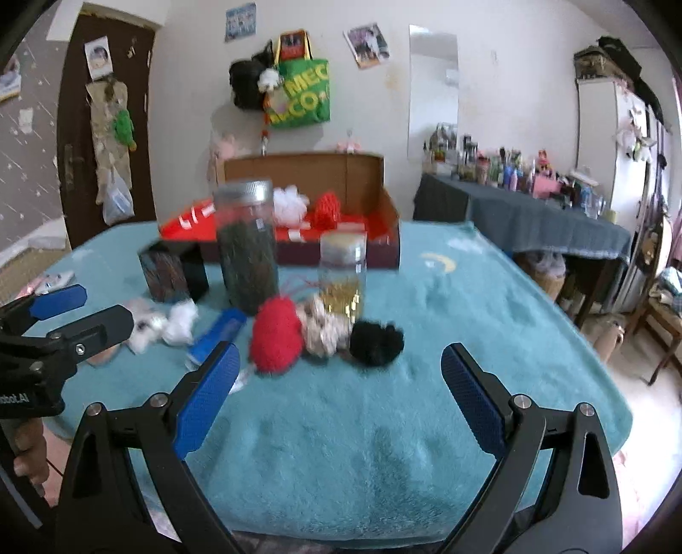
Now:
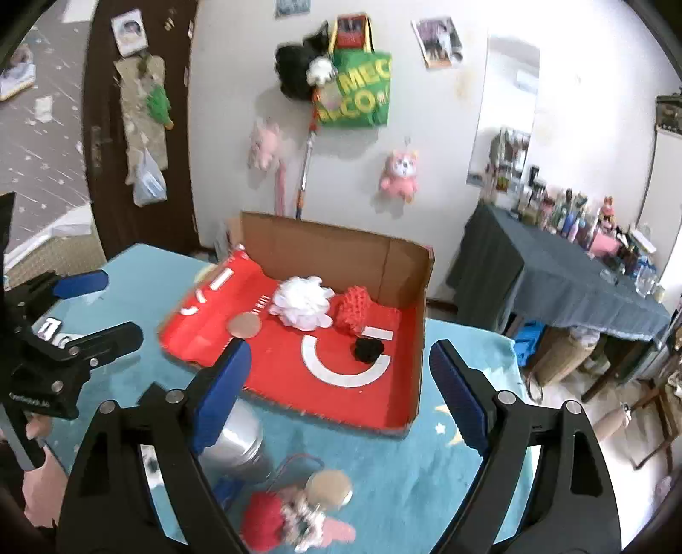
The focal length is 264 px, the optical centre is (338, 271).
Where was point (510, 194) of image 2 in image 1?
[448, 162]
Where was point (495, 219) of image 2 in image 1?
[437, 180]
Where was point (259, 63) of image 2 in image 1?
[213, 82]
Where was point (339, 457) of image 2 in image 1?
hidden
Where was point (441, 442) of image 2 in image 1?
[436, 272]
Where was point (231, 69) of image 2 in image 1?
[187, 91]
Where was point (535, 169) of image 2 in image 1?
[467, 137]
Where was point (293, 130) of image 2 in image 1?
[247, 139]
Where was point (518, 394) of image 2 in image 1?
[490, 249]
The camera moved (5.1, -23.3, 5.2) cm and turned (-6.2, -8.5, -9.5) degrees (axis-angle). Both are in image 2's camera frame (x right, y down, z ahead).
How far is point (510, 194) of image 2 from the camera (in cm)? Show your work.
In image 1: (448, 162)
Lens distortion: too large to triangulate
Depth by eye ≈ 105.8 cm
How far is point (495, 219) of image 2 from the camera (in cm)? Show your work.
In image 1: (437, 180)
Lens distortion: too large to triangulate
Depth by eye ≈ 93.2 cm
